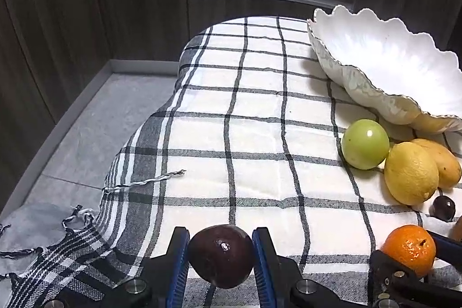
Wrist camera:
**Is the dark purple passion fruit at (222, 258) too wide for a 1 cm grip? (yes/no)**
Yes

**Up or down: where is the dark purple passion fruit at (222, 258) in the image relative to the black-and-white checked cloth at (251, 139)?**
Down

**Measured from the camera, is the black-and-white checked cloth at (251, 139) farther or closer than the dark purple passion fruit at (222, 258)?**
Farther

